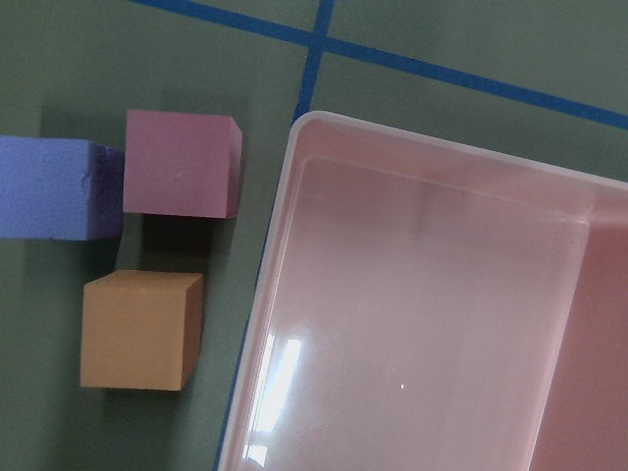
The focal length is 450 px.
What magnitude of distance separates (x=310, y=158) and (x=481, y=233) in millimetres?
139

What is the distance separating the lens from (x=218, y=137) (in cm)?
27.1

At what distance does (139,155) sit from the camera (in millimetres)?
267

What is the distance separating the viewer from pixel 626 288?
0.991 feet

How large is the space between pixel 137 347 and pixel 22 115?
0.185 metres

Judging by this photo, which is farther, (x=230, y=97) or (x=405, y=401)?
(x=405, y=401)

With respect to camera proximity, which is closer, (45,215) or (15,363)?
(45,215)

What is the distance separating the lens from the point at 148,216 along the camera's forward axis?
0.324 metres

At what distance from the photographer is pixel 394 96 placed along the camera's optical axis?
0.329 meters

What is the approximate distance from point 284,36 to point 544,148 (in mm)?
209

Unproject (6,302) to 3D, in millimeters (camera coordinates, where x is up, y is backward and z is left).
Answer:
(-49, -322, 220)

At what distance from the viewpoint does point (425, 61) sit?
32.9cm

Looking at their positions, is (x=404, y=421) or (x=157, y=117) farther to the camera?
(x=404, y=421)

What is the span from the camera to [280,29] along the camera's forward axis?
0.321m

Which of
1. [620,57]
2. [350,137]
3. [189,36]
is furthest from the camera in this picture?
[620,57]

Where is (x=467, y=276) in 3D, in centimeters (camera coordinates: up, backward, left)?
(-3.2, -34.1, -11.5)

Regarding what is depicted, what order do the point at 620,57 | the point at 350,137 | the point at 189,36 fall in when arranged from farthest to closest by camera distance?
the point at 620,57 → the point at 189,36 → the point at 350,137

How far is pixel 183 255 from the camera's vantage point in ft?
1.077

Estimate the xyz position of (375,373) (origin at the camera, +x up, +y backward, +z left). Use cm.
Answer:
(-10.5, -34.2, -4.6)

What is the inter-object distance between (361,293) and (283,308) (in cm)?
5.9

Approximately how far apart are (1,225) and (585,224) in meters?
0.395

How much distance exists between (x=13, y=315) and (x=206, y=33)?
0.799ft

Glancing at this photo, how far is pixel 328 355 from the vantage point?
33.9cm
